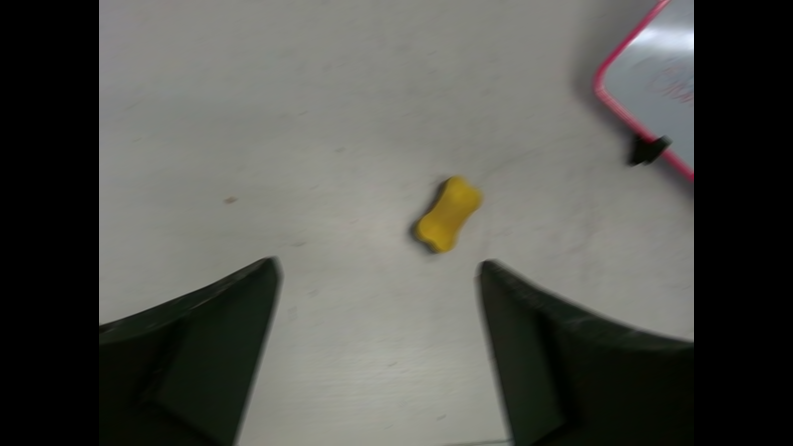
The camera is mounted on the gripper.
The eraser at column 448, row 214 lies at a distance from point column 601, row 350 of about 0.28 m.
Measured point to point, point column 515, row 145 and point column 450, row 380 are 0.25 m apart.
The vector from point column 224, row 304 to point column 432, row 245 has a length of 0.25 m.
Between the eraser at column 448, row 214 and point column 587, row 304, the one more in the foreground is the eraser at column 448, row 214.
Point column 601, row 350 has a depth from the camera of 0.06 m.
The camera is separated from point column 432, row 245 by 0.34 m.
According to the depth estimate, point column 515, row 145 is 0.39 m from the camera.
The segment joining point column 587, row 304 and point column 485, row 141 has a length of 0.21 m.
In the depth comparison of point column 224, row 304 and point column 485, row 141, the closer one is point column 224, row 304.
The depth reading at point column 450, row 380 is 0.34 m.
